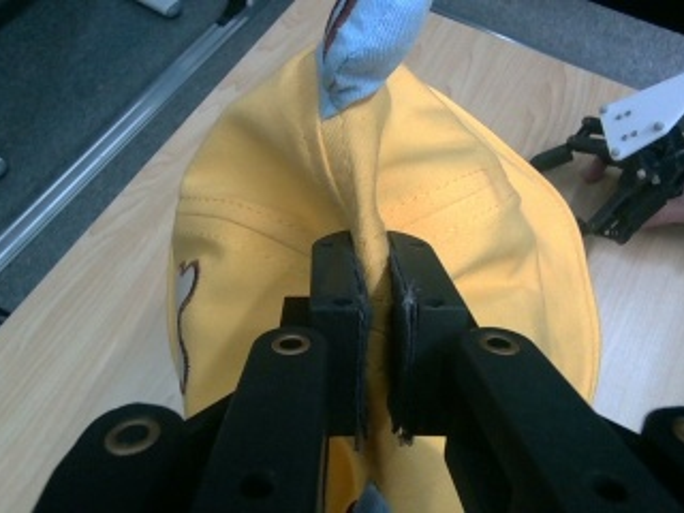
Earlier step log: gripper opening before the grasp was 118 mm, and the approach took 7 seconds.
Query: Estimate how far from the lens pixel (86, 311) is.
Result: Roughly 46.7cm.
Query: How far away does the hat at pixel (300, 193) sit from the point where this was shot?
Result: Roughly 13.1cm.
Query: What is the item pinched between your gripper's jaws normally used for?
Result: It is normally worn on the head, for example to keep the sun off.
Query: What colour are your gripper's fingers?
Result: They are black.
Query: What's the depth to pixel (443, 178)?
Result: Roughly 13.8cm.
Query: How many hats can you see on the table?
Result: There is one hat on the table.
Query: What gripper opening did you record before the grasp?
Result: 118 mm
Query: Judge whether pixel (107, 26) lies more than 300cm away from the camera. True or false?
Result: False.
